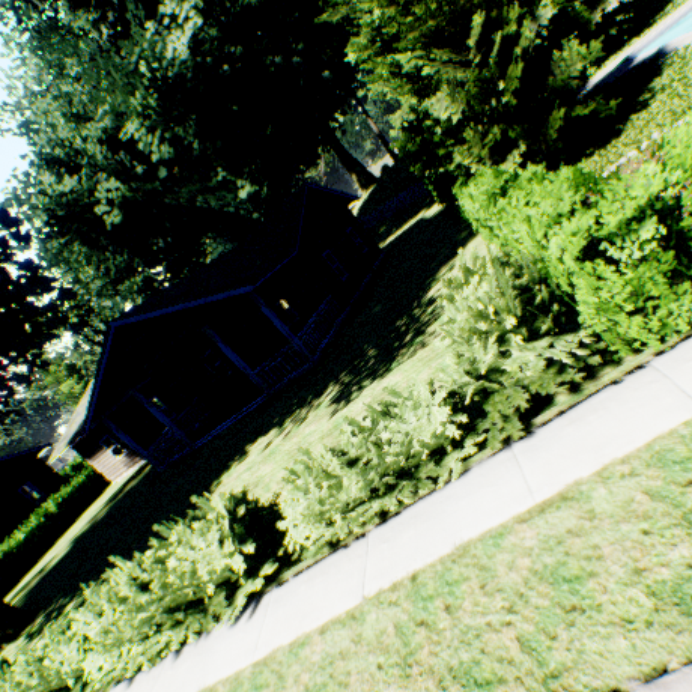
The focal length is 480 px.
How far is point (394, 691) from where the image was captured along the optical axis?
3.90 meters

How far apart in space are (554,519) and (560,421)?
1.44 meters

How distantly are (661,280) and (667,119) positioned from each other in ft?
33.7

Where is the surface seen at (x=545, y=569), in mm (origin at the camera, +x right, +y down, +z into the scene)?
(1719, 1926, 3834)

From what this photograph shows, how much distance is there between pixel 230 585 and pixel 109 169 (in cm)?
2975

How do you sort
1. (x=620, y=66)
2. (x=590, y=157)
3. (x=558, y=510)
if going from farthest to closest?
1. (x=620, y=66)
2. (x=590, y=157)
3. (x=558, y=510)

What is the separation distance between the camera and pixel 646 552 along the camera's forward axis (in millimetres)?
3328

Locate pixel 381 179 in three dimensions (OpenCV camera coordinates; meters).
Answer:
(4.73, -20.13, 61.31)

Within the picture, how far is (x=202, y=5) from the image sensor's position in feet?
87.6

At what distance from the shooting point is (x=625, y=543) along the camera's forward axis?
3.51m

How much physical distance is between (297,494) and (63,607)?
12.8 m

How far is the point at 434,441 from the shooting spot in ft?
19.4

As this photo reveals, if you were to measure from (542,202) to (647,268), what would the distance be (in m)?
2.94

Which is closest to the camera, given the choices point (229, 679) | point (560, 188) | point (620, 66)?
point (229, 679)

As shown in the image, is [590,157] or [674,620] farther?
[590,157]

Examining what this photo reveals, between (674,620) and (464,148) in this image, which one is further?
(464,148)

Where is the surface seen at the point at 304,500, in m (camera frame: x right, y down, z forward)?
(-0.56, 2.22, 6.74)

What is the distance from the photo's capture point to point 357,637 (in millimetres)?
4771

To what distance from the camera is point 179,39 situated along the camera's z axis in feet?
91.4

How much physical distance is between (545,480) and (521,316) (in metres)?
2.27

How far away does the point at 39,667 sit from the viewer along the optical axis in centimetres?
843

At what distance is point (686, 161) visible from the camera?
4427mm

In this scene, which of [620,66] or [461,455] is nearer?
[461,455]
